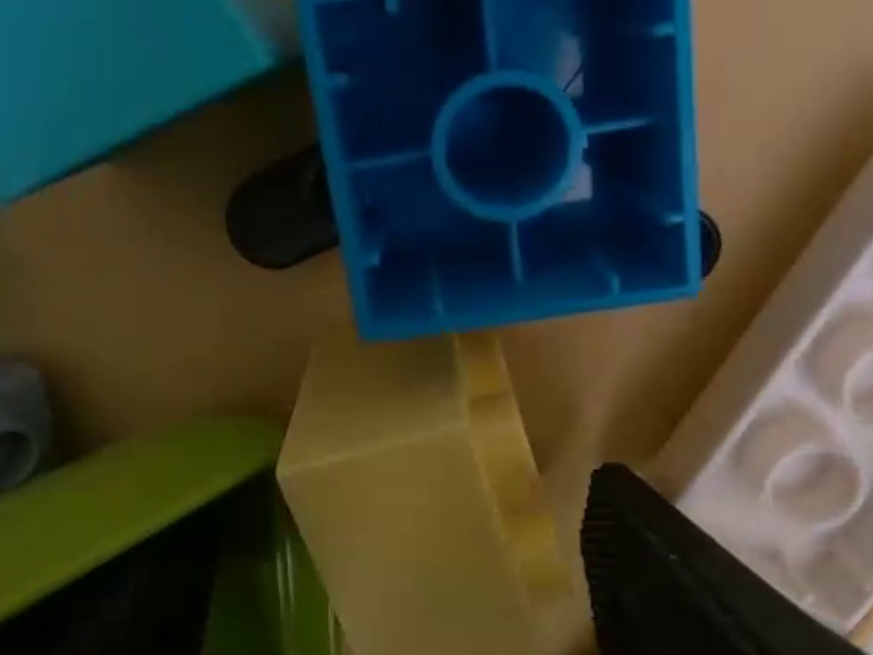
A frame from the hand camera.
Gripper-to-hollow-bottomed blue block at [504, 95] alignment offset, please. I need it in cm. No need to be exact.
Right: 1 cm; up: 6 cm.
